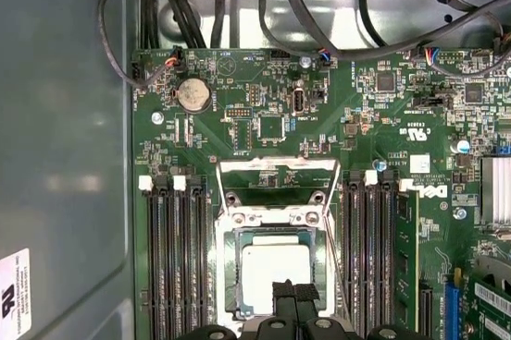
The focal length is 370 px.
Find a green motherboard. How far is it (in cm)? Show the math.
Pixel: (417, 137)
Opposite edges: (133, 209), (502, 211)
Span in pixels = √((502 − 133)² + (211 − 209)²) = 369 px
Physical span ≈ 23.4 cm
Depth = focal length × physical span ÷ span in pixels = 370 × 23.4 ÷ 369 = 23.5 cm
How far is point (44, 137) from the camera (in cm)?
14.5
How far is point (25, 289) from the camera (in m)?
0.131
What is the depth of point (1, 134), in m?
0.120
